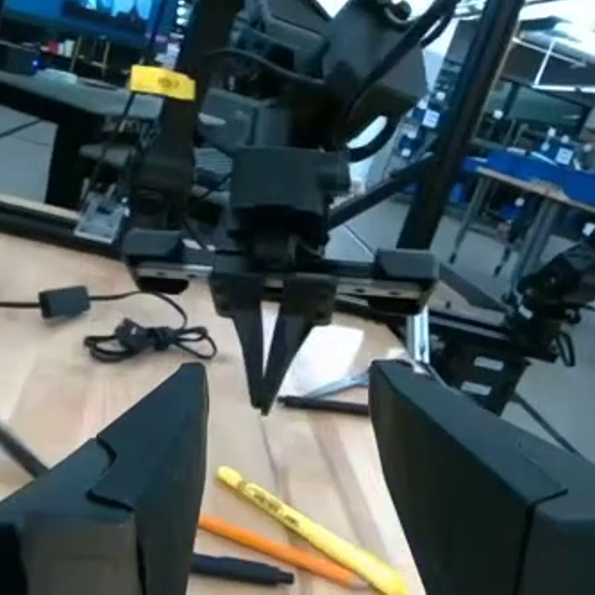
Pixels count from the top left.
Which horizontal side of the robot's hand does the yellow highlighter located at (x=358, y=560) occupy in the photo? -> Right
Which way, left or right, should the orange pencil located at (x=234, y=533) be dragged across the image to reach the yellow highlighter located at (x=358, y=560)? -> Right
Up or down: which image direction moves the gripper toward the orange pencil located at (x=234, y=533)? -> Down
